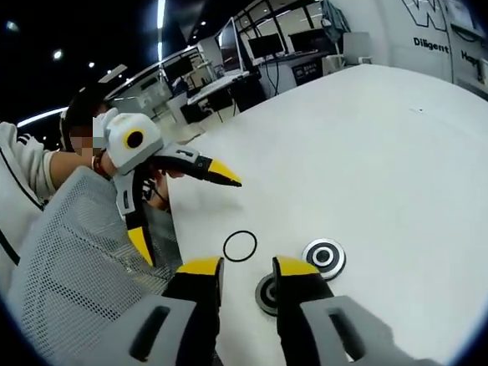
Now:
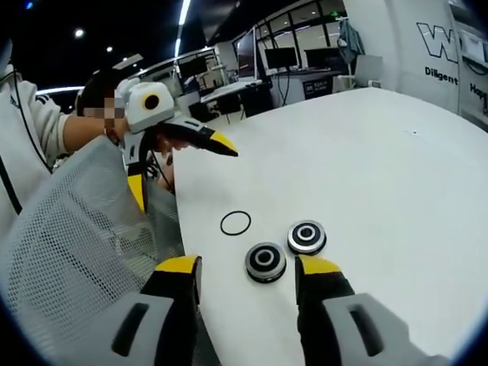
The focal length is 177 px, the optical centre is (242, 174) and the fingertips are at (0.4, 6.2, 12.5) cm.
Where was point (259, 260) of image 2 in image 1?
[271, 295]
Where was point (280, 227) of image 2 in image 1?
[289, 247]
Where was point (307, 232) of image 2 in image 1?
[323, 255]
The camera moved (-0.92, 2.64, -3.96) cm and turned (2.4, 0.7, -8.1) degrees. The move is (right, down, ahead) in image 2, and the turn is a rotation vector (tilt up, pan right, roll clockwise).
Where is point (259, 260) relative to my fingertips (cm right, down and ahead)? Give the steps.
Same point in image 1: (271, 295)
Lens distortion: too large to triangulate
Depth by eye ≈ 16.4 cm
Right of the camera ≈ 1.7 cm
Down from the camera ≈ 8.7 cm
Offset = (right, down, depth) − fingertips = (1.7, 8.7, 16.4) − (0.4, 6.2, 12.5) = (1.3, 2.5, 3.9) cm
Between the fingers? no
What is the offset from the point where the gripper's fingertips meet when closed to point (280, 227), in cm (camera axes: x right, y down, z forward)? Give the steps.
Same point in image 1: (289, 247)
Lens distortion: too large to triangulate
Depth by eye ≈ 21.4 cm
Right of the camera ≈ 4.8 cm
Down from the camera ≈ 6.8 cm
Offset = (right, down, depth) − fingertips = (4.8, 6.8, 21.4) − (0.4, 6.2, 12.5) = (4.4, 0.6, 8.9) cm
Between the fingers? no
